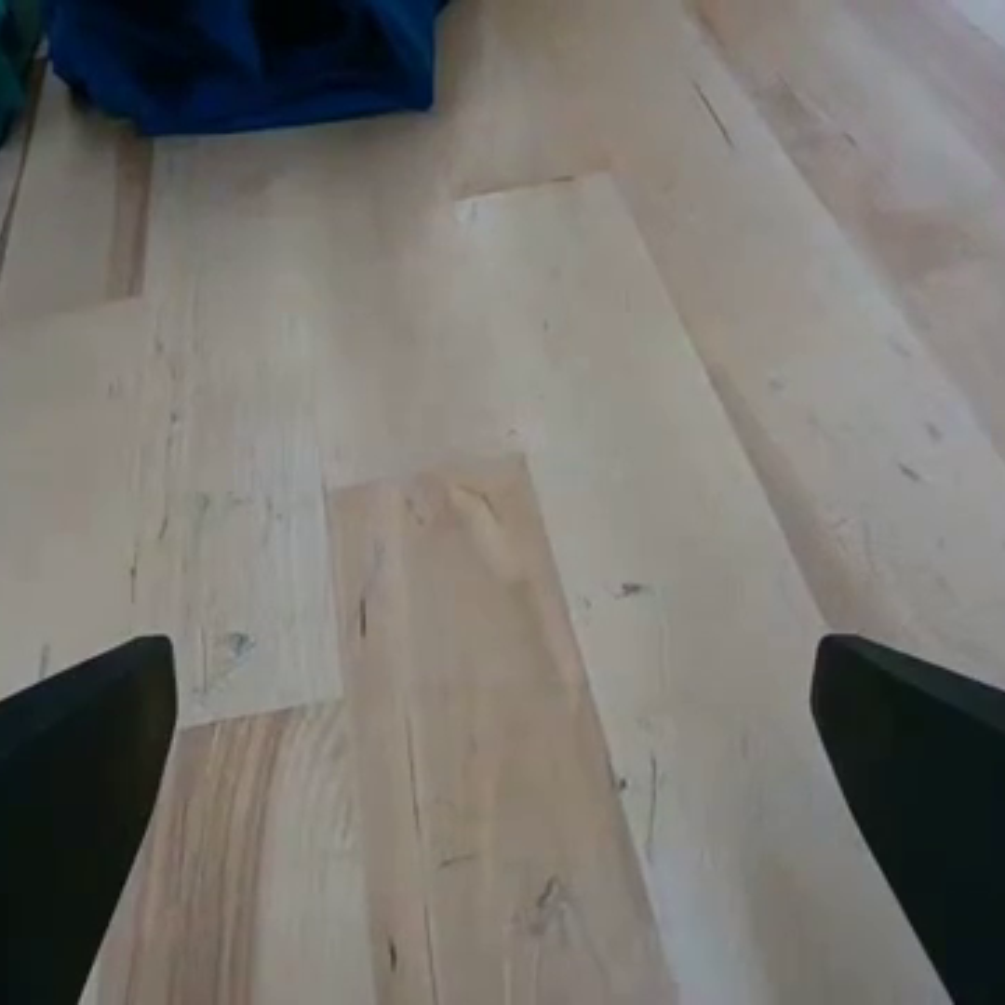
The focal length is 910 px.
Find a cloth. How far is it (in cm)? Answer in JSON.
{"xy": [182, 65], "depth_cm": 27.9}
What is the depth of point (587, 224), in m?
0.235
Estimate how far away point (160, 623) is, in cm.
18.1
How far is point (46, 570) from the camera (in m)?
0.193
